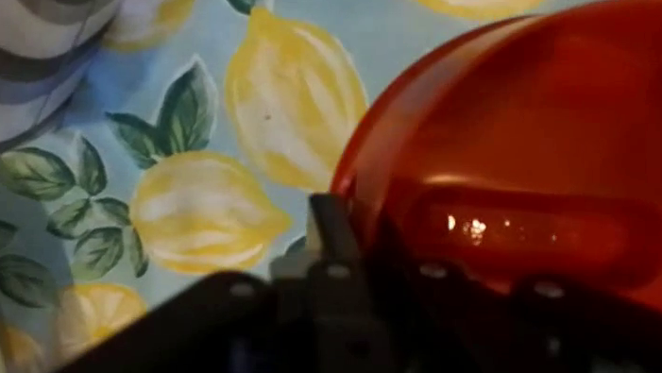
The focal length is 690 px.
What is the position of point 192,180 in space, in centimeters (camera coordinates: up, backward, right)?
(0.3, -35.0, -7.2)

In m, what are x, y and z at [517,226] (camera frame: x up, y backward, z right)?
(-0.011, -0.210, 0.052)

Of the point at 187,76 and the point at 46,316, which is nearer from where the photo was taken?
the point at 187,76

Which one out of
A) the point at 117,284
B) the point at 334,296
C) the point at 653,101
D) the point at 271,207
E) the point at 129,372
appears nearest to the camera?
the point at 129,372

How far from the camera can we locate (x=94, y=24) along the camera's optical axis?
0.31 m

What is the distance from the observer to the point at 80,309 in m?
0.38

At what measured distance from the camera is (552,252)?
211 millimetres

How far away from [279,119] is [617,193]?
164 millimetres

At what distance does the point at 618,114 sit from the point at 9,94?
22.2 cm

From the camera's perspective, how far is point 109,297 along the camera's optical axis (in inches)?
14.91

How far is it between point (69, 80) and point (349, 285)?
0.834 ft

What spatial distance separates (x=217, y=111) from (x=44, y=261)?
0.14 m

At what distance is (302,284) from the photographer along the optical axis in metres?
0.13

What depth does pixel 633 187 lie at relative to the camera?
211 mm

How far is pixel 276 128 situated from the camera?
33.5 cm

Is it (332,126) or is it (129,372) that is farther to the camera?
(332,126)

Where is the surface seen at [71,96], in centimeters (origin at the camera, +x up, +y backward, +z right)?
(4.7, -34.7, -13.7)

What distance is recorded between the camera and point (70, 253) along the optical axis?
375 mm

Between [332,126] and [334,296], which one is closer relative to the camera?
[334,296]

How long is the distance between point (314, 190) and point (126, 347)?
242 mm

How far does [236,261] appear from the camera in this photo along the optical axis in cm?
35.9

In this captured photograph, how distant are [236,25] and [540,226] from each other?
17.6 cm

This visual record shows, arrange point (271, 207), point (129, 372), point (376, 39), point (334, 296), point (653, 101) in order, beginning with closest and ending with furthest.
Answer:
point (129, 372), point (334, 296), point (653, 101), point (376, 39), point (271, 207)
